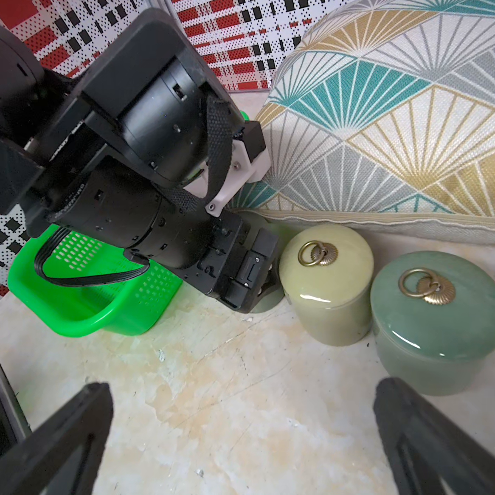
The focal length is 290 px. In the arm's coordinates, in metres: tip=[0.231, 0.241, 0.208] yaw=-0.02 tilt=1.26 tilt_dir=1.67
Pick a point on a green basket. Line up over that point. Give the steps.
Green basket: pixel (123, 307)
Going straight down, the gripper lands at: (325, 483)
Offset right in the picture ~ -0.170 m
Offset up in the picture ~ 0.131 m
Picture right, in the arm's axes = (cos(yaw), sin(yaw)) = (cos(-0.02), sin(-0.02)) = (1.000, -0.020)
Picture up, in the arm's axes = (-sin(yaw), cos(yaw)) = (0.020, 1.000)
Move = offset right * picture right + offset up * picture up = -0.170 * (1.000, -0.020) + 0.131 * (0.020, 1.000) = (-0.167, 0.134) m
New position = tip + move = (0.231, 0.241) + (-0.167, 0.134) = (0.064, 0.375) m
Length of the move = sqrt((-0.167)**2 + 0.134**2) = 0.214 m
Lined up already (within 0.02 m)? 0.214 >= 0.02, so no
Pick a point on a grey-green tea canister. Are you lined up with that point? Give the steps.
Grey-green tea canister: pixel (437, 302)
Going straight down, the gripper lands at: (325, 483)
Offset right in the picture ~ 0.102 m
Offset up in the picture ~ 0.077 m
Picture right, in the arm's axes = (cos(yaw), sin(yaw)) = (cos(-0.02), sin(-0.02)) = (1.000, -0.020)
Picture up, in the arm's axes = (-sin(yaw), cos(yaw)) = (0.020, 1.000)
Move = offset right * picture right + offset up * picture up = 0.102 * (1.000, -0.020) + 0.077 * (0.020, 1.000) = (0.104, 0.075) m
New position = tip + move = (0.231, 0.241) + (0.104, 0.075) = (0.335, 0.316) m
Length of the move = sqrt(0.104**2 + 0.075**2) = 0.128 m
Lined up (within 0.02 m)? 0.128 >= 0.02, so no
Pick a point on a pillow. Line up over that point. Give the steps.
Pillow: pixel (451, 116)
Going straight down, the gripper lands at: (325, 483)
Offset right in the picture ~ 0.153 m
Offset up in the picture ~ 0.185 m
Picture right, in the arm's axes = (cos(yaw), sin(yaw)) = (cos(-0.02), sin(-0.02)) = (1.000, -0.020)
Picture up, in the arm's axes = (-sin(yaw), cos(yaw)) = (0.020, 1.000)
Move = offset right * picture right + offset up * picture up = 0.153 * (1.000, -0.020) + 0.185 * (0.020, 1.000) = (0.157, 0.182) m
New position = tip + move = (0.231, 0.241) + (0.157, 0.182) = (0.388, 0.423) m
Length of the move = sqrt(0.157**2 + 0.182**2) = 0.240 m
Lined up already (within 0.02 m)? 0.240 >= 0.02, so no
